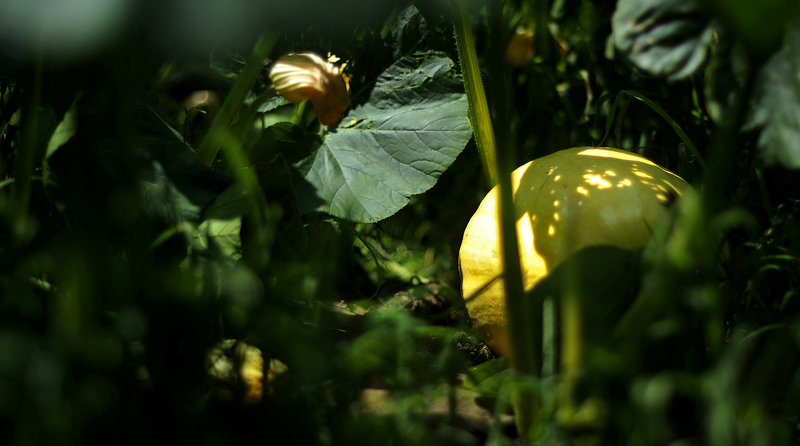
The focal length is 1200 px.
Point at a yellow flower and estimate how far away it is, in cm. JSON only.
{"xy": [313, 84], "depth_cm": 121.6}
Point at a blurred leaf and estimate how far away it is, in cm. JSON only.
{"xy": [389, 143], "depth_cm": 134.1}
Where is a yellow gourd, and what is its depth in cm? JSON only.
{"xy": [561, 221], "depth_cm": 114.1}
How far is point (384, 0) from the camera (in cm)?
136.3
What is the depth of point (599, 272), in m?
0.992
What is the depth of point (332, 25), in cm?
140.1
